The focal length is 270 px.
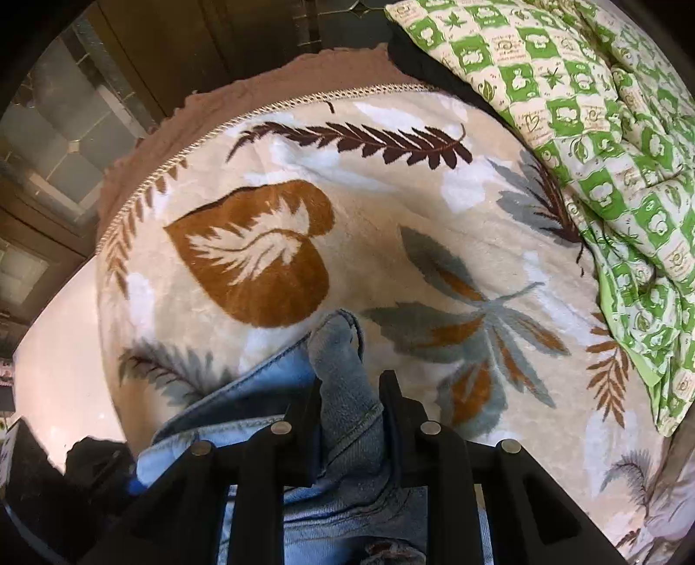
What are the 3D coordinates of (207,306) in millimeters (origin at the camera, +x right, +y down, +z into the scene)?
(-103, 0, 172)

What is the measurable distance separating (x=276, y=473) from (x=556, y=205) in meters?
0.287

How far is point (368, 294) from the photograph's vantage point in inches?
6.77

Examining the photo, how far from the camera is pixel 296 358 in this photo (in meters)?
0.135

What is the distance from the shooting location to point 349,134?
0.674ft

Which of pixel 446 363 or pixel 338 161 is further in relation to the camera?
pixel 338 161

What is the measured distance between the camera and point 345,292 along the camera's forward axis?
0.553 ft

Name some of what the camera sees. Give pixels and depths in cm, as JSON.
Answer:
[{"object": "blanket", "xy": [391, 244], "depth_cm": 17.2}, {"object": "pants", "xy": [343, 374], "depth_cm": 10.2}]

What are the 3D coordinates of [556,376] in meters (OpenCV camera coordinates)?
(0.164, 0.056, 0.163)

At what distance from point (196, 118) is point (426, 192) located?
0.898ft

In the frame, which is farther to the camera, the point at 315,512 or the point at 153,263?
the point at 153,263

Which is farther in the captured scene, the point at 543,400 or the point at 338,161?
the point at 338,161

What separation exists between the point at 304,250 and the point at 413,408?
0.358 feet

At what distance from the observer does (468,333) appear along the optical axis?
170 mm

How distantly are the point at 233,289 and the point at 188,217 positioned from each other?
0.087m

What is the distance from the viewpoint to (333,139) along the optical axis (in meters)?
0.203

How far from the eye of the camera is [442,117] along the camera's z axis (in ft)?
0.695

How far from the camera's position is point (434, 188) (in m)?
0.194
